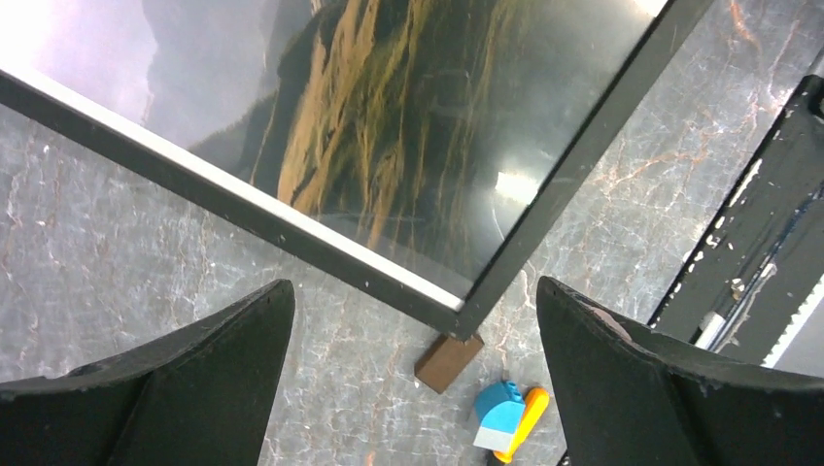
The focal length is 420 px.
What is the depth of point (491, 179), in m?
0.33
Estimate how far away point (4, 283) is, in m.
0.34
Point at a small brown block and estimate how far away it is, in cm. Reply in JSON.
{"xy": [450, 353], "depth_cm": 36.0}
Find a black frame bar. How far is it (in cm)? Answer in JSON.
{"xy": [24, 99], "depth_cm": 30.4}
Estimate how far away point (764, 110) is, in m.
0.35
